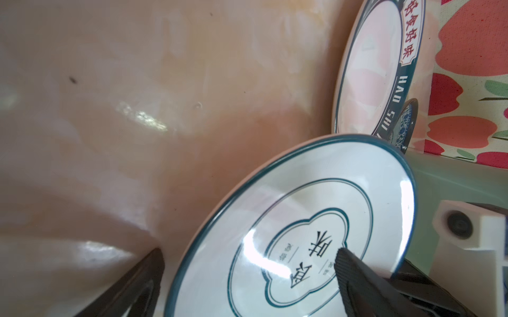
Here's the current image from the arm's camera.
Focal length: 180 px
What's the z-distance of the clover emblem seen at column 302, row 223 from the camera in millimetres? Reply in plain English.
106mm from the camera.

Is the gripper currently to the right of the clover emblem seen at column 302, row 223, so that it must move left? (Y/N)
N

